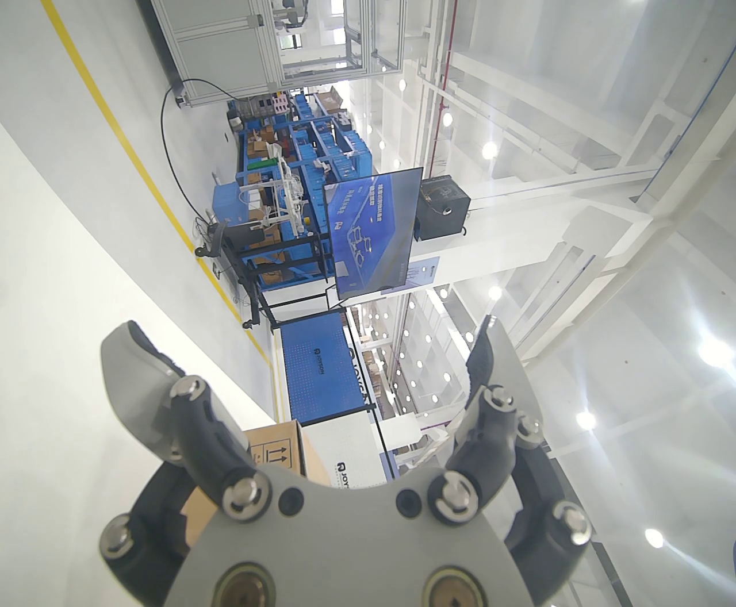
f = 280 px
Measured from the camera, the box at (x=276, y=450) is 318 millimeters away.
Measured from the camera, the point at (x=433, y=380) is 6343 millimeters away.
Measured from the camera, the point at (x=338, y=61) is 2728 millimeters away.
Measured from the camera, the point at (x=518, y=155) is 4107 millimeters away.
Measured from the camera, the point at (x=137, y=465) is 274 millimeters away.
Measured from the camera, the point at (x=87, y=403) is 230 millimeters away.
